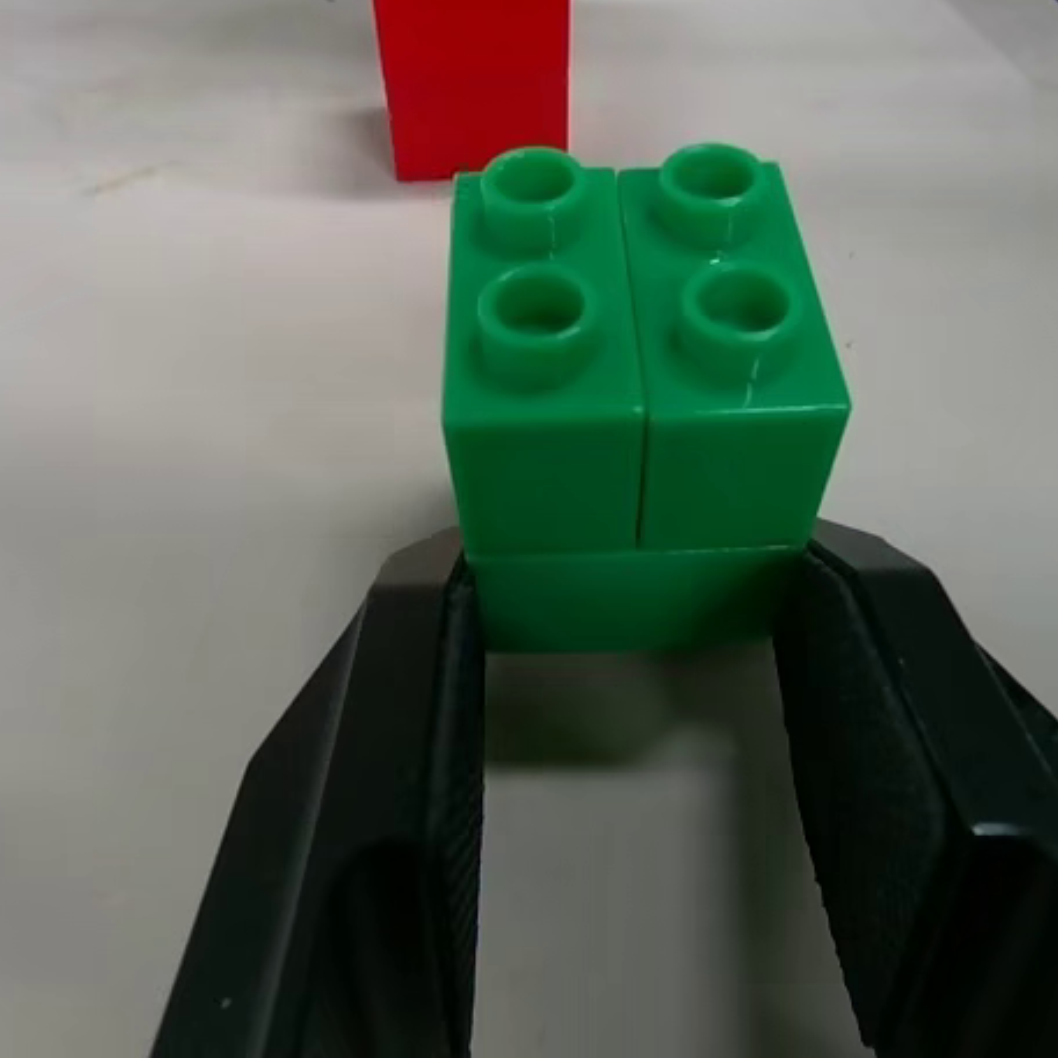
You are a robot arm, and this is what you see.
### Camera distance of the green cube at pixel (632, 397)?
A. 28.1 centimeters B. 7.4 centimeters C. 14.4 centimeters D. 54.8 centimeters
B.

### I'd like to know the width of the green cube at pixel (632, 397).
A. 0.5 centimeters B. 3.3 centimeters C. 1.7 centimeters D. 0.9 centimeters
B.

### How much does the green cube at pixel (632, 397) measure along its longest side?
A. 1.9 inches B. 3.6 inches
A.

